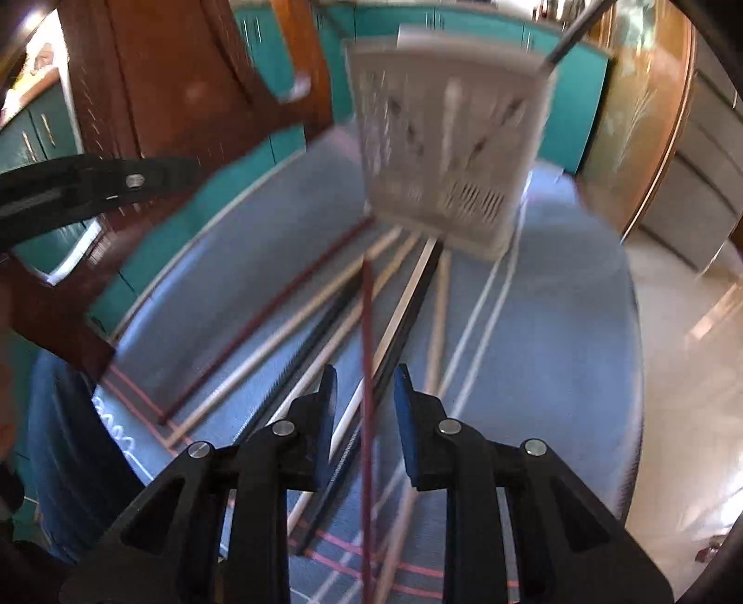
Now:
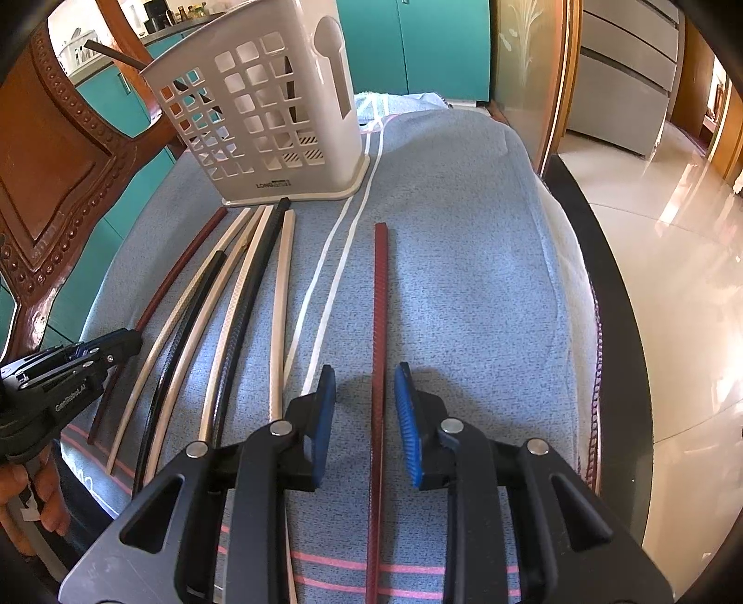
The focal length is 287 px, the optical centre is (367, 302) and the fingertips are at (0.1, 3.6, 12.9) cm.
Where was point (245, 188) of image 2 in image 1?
[400, 207]
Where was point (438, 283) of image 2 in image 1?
[561, 369]
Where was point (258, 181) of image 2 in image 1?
[419, 208]
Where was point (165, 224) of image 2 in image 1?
[294, 204]
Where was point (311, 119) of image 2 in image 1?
[509, 182]
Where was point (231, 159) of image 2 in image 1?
[404, 176]
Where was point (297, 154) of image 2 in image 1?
[474, 203]
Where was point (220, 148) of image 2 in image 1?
[398, 160]
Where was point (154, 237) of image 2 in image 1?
[279, 212]
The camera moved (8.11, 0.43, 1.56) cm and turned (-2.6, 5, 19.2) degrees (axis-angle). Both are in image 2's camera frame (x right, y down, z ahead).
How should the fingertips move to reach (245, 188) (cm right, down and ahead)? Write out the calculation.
Same point in image 1: (400, 207)
Lens distortion: too large to triangulate
Depth ≈ 21.2 cm
Right of the camera ≈ -10.2 cm
Down from the camera ≈ -9.5 cm
Offset = (right, down, depth) - fingertips = (-10.2, -9.5, 21.2) - (0.1, 3.6, 12.9) = (-10.3, -13.1, 8.3) cm
Between the fingers? no
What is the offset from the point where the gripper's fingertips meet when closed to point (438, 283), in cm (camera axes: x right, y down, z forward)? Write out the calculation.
Same point in image 1: (561, 369)
Lens distortion: too large to triangulate
Depth ≈ 14.5 cm
Right of the camera = (x - centre x) · depth / focal length = (438 - 367) · 14.5 / 287 = 3.6 cm
Down from the camera = (y - centre y) · depth / focal length = (283 - 302) · 14.5 / 287 = -1.0 cm
Offset = (right, down, depth) - fingertips = (3.6, -1.0, 14.5) - (0.1, 3.6, 12.9) = (3.5, -4.6, 1.6) cm
Between the fingers? no
